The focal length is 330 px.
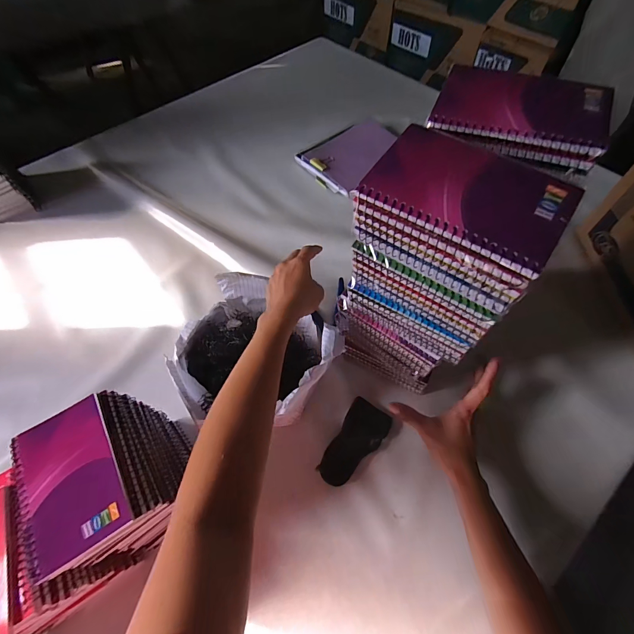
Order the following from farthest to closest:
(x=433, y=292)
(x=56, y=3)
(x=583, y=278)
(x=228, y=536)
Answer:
(x=56, y=3)
(x=583, y=278)
(x=433, y=292)
(x=228, y=536)

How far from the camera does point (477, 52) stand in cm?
119.4

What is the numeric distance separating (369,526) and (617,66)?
4.535 feet

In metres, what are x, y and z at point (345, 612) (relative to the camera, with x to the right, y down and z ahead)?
(0.032, 0.339, 0.384)

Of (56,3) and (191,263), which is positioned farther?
(56,3)

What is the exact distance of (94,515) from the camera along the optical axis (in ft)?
0.928

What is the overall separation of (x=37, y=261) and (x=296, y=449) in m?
0.624

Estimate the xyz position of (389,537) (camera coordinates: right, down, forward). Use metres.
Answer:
(0.089, 0.272, 0.412)

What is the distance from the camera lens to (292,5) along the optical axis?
1.888m

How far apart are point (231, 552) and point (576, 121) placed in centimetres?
40.1

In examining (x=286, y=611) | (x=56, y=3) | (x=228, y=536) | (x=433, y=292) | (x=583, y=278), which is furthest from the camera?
(x=56, y=3)

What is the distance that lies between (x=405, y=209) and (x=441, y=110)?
0.409ft

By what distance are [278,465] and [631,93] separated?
1.429 meters

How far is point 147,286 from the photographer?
0.611 m

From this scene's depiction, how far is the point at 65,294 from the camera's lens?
0.617 meters

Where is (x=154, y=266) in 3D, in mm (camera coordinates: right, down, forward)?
(-310, -96, 640)

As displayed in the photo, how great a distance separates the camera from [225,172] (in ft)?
2.518

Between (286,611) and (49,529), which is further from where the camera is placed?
(286,611)

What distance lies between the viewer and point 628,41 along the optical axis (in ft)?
3.038

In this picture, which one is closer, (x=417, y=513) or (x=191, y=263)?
(x=417, y=513)

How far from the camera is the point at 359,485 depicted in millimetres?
444

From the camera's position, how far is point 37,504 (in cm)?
29.0

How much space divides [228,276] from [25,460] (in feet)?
0.968
